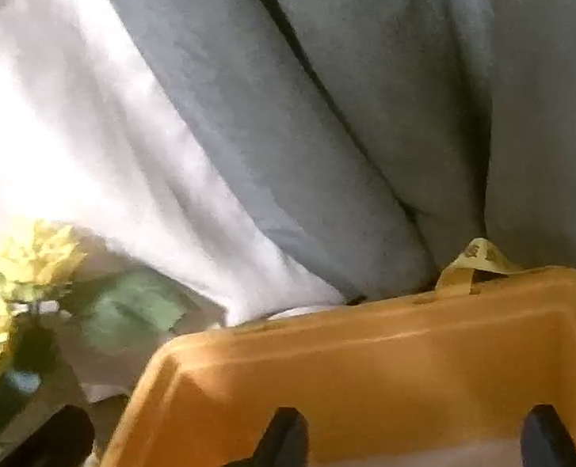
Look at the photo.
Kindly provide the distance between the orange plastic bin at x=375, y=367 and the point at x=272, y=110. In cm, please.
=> 16.7 cm
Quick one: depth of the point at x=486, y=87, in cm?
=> 28.8 cm
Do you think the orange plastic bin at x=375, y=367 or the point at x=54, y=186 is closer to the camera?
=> the orange plastic bin at x=375, y=367
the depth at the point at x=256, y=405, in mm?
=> 333 mm
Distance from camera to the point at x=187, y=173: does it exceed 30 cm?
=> yes
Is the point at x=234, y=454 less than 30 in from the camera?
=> yes
